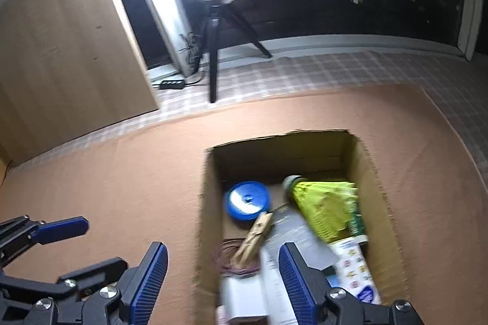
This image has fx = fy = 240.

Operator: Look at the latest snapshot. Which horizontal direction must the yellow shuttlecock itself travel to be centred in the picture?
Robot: left
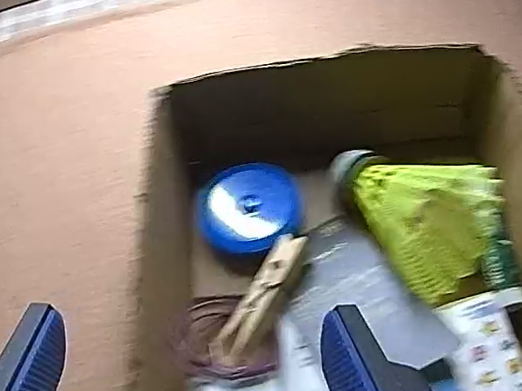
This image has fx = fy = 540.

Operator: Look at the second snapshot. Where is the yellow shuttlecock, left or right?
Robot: right
